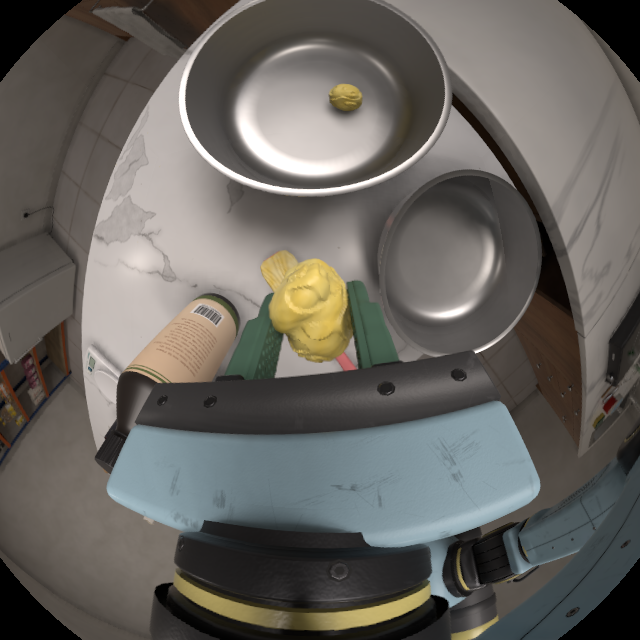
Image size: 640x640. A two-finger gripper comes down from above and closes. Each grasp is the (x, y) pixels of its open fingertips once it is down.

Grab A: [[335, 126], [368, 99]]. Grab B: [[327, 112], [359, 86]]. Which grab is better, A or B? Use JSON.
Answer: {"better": "B", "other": "slips"}

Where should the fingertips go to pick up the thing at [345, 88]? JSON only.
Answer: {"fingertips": [[319, 96], [370, 105]]}

